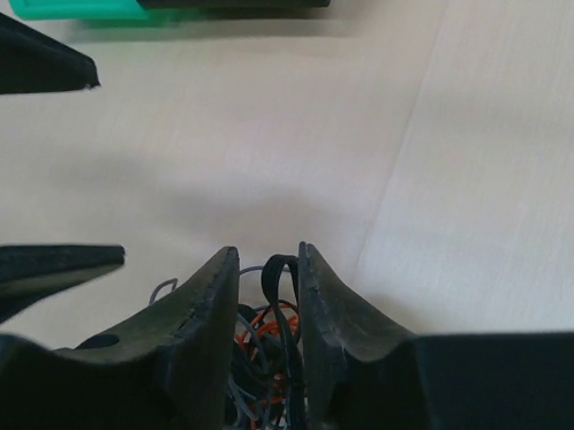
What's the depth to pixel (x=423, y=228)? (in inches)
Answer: 7.8 in
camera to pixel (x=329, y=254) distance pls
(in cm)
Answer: 21.2 cm
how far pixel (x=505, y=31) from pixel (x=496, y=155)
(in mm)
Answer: 61 mm
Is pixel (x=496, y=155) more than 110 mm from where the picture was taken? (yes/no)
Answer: Yes
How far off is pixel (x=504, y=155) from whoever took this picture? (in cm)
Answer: 19.2 cm
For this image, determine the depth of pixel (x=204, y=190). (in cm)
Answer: 25.1 cm
